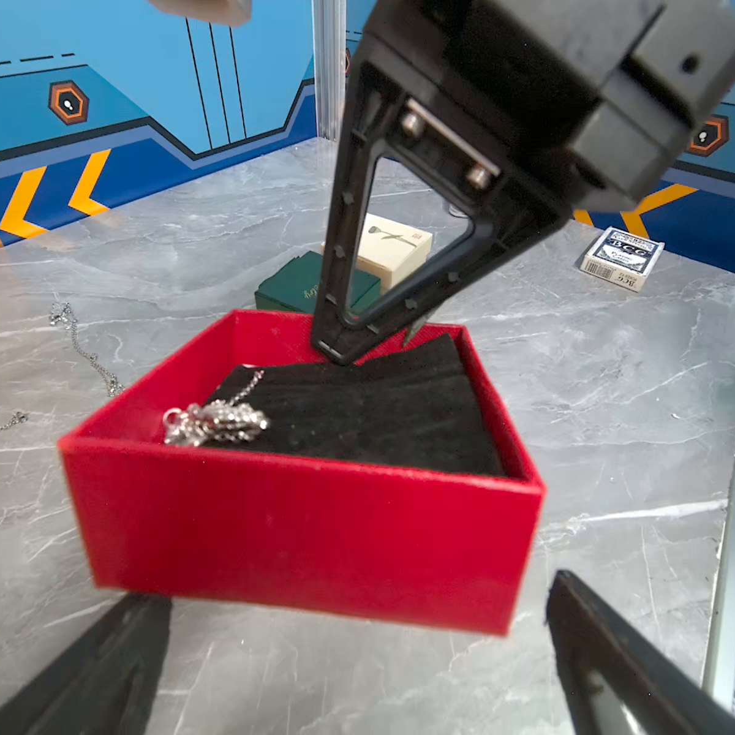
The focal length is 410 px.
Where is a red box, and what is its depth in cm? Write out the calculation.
Pixel: (380, 542)
Edges: (72, 432), (544, 488)
Apparent size = √((544 - 72)² + (488 - 432)²) = 475 px
True size ≈ 7.9 cm
Depth = focal length · true size / apparent size = 410 · 7.9 / 475 = 6.8 cm
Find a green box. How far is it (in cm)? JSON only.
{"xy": [286, 292], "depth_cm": 37.3}
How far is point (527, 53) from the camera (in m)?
0.074
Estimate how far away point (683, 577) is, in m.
0.248
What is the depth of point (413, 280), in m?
0.125
